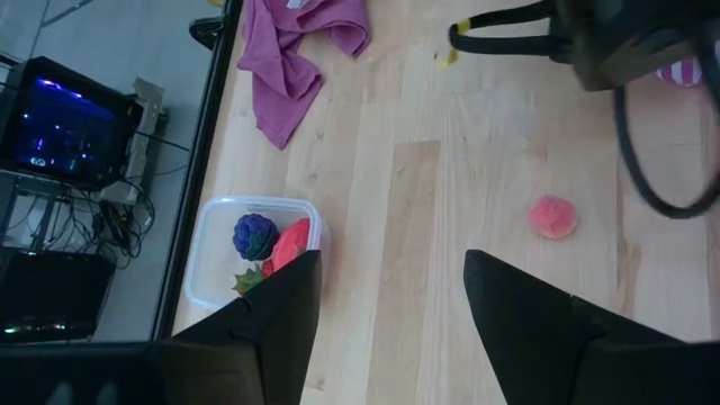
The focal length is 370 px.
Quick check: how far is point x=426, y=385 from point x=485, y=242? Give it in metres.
0.129 meters
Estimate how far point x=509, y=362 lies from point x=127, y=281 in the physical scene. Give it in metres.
2.514 meters
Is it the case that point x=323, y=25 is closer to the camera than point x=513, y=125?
no
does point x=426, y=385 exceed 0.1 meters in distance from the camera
yes
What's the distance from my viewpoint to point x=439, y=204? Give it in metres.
0.333 meters
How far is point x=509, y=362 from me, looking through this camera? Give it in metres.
0.082 meters
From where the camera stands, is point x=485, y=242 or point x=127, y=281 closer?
point x=485, y=242
